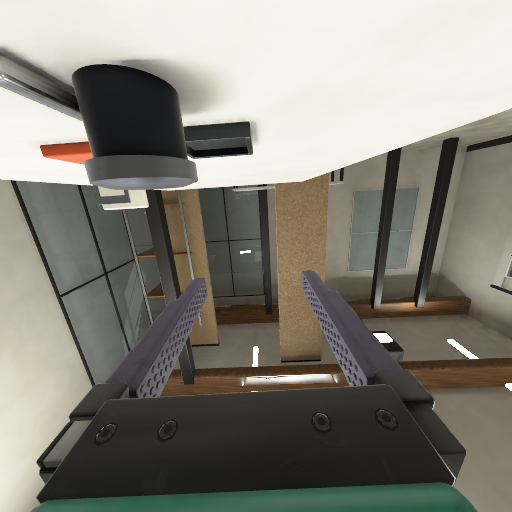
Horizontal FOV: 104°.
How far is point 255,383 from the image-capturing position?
332.6 centimetres

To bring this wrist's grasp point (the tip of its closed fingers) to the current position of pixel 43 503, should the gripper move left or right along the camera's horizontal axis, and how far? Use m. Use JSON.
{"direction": "left", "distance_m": 0.039}

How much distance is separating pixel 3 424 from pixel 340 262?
6528mm

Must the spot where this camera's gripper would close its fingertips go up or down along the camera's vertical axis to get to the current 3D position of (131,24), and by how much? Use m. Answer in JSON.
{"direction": "up", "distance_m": 0.199}

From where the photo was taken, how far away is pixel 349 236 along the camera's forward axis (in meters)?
5.618

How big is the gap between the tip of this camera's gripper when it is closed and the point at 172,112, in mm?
226

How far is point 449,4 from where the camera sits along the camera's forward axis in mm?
149

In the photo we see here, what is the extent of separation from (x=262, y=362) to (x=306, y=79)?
4.544 metres

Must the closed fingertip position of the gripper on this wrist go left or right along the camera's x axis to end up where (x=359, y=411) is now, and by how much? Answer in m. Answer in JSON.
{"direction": "right", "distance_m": 0.027}

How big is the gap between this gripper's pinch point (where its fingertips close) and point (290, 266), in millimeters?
3017

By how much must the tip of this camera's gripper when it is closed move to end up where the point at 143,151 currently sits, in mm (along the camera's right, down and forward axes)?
(-122, -137, 48)

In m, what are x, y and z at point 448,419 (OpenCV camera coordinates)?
(2.824, 2.399, 2.878)

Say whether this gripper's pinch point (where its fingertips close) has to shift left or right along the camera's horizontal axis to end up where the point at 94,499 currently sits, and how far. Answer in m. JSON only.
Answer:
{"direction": "left", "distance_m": 0.029}

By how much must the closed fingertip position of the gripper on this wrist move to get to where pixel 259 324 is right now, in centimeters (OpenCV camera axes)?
(9.6, 182.6, 512.7)

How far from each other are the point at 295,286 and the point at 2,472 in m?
3.751

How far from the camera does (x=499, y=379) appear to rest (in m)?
3.209

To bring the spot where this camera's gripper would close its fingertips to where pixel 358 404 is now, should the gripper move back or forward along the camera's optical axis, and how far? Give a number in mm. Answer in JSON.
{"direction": "back", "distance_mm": 117}

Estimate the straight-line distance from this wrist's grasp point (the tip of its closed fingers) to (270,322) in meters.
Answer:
5.451

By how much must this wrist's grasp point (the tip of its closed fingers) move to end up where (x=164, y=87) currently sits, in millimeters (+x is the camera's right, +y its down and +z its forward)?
(-101, -212, 53)

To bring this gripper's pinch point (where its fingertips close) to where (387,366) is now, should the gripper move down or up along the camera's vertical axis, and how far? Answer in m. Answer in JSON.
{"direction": "down", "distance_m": 0.017}
